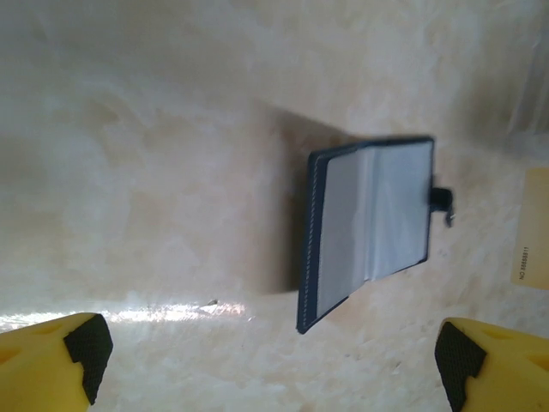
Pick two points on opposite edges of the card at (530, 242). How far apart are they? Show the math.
True span ≈ 8.1 cm
Edge pixels: (530, 170), (530, 286)
Span in the image = 286 − 170 = 116 px
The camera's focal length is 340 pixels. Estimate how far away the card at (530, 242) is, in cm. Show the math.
Distance from the camera = focal length × true span ÷ span in the image = 340 × 8.1 ÷ 116 = 23.7 cm
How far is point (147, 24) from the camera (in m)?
0.142
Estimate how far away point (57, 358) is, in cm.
7.3
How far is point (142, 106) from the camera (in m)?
0.147
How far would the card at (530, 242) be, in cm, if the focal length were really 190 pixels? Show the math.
Distance from the camera = focal length × true span ÷ span in the image = 190 × 8.1 ÷ 116 = 13.3 cm
